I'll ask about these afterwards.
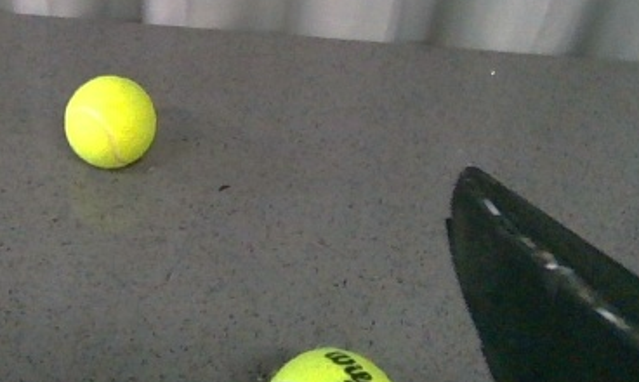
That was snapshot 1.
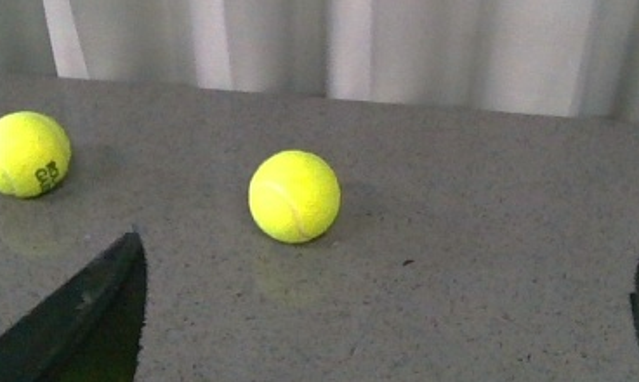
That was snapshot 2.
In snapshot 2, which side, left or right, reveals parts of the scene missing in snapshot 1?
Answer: left
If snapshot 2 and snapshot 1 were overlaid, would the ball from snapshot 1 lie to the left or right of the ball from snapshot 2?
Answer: left
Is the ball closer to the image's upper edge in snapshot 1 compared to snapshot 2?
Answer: yes
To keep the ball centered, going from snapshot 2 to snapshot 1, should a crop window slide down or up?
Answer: up
